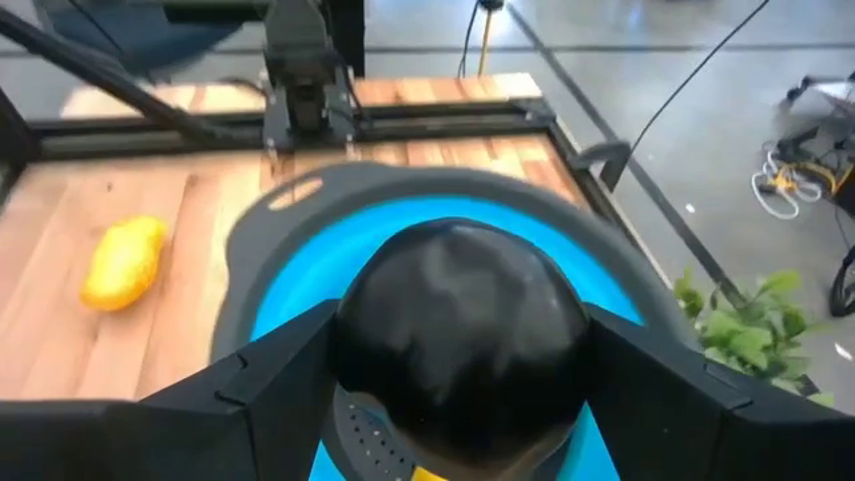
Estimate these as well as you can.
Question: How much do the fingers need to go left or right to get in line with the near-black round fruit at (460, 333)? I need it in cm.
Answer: 0.4 to the left

